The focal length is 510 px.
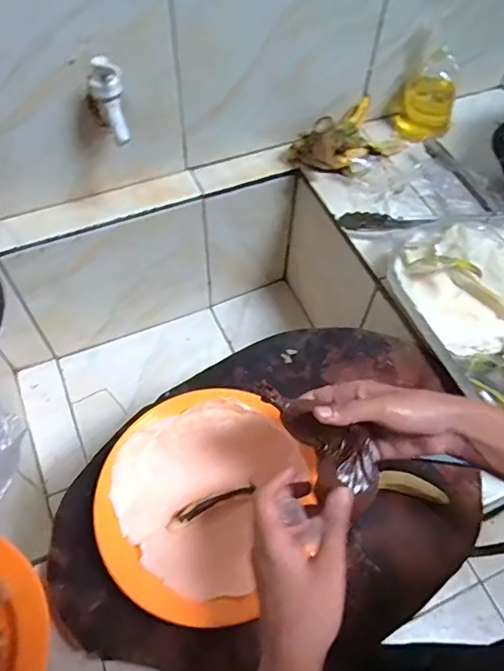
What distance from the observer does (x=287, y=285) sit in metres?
1.011

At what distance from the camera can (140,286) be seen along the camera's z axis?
84.6cm

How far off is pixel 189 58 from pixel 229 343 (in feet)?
1.572

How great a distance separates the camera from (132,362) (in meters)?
0.909

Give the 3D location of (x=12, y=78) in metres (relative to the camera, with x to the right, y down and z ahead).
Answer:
(-0.272, -0.292, 0.579)

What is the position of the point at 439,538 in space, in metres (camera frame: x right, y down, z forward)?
(0.185, 0.201, 0.504)

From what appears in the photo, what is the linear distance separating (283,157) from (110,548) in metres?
0.606

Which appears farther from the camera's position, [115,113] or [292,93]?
[292,93]

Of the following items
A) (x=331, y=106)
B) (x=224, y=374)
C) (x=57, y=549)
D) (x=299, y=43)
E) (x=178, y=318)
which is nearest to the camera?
(x=57, y=549)

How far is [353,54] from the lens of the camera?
2.367 ft

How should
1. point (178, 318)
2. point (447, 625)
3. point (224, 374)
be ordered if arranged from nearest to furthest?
point (224, 374), point (178, 318), point (447, 625)

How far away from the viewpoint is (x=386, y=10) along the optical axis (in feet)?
2.253

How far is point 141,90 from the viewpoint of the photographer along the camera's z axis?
662 millimetres

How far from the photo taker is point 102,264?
78.1 cm

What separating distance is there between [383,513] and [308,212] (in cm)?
48.0

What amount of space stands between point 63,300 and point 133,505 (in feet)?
1.457

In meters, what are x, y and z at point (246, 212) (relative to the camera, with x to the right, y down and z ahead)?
(-0.009, -0.196, 0.814)

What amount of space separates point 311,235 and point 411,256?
0.212 meters

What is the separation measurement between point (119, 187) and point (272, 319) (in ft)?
1.224

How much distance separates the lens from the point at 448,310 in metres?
0.639

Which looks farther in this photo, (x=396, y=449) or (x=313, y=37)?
(x=313, y=37)

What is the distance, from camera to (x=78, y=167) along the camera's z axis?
705mm
